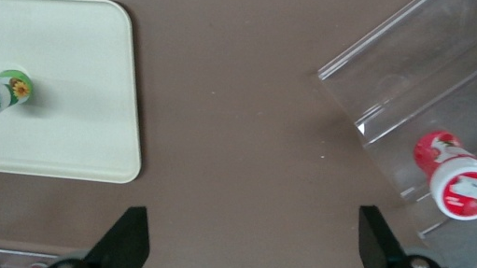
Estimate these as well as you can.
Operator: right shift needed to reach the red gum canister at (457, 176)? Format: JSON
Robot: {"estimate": true}
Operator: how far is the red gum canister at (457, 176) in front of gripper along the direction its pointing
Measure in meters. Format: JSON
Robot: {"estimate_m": 0.150}
